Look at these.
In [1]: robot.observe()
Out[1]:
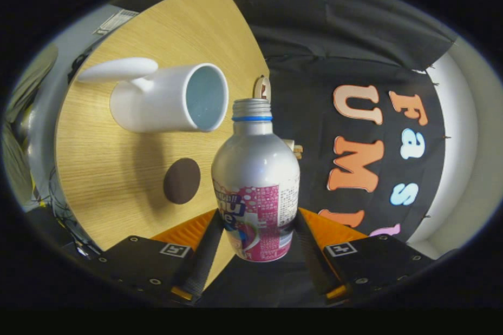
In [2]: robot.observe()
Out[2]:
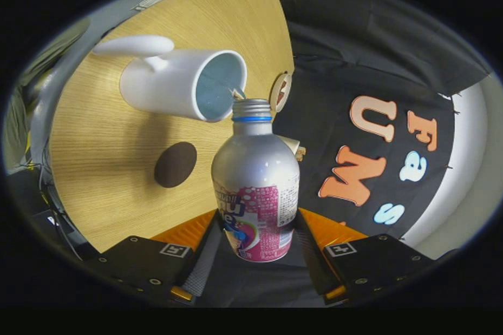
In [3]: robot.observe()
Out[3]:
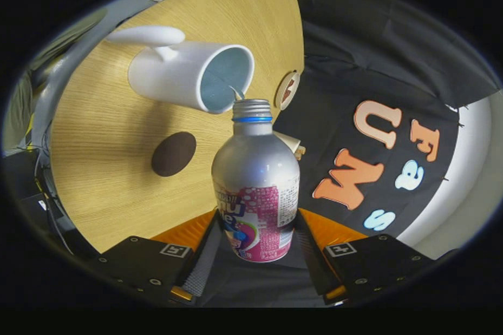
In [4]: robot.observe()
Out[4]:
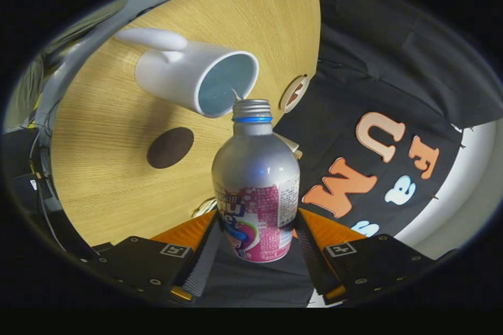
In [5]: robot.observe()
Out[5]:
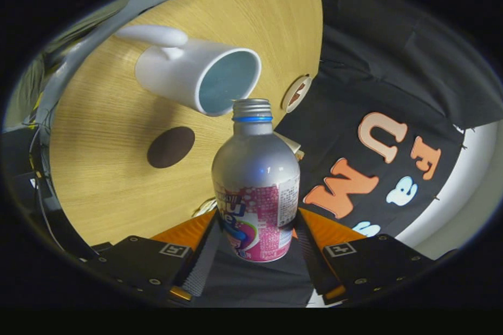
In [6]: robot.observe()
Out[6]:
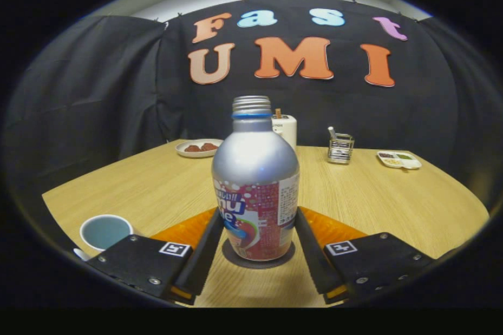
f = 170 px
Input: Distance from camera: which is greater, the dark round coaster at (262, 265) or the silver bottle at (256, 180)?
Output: dark round coaster
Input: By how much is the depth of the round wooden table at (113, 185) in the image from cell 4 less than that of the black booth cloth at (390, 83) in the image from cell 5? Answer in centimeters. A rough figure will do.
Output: 52
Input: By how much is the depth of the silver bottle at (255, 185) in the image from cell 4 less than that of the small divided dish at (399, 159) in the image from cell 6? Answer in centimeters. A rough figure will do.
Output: 33
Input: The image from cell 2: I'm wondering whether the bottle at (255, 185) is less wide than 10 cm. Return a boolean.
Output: True
